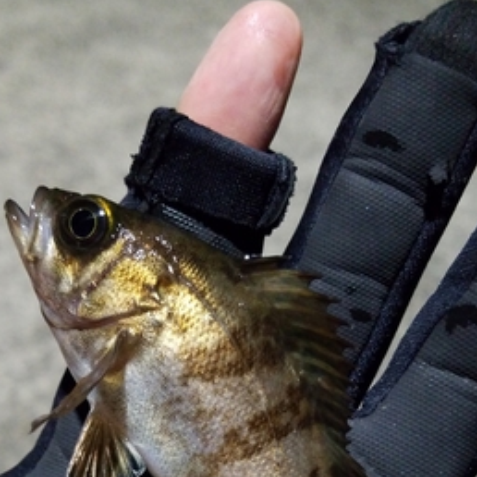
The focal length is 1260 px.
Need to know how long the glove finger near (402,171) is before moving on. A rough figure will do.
8 cm

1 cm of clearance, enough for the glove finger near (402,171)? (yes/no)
No

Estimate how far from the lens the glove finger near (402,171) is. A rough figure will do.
26 cm

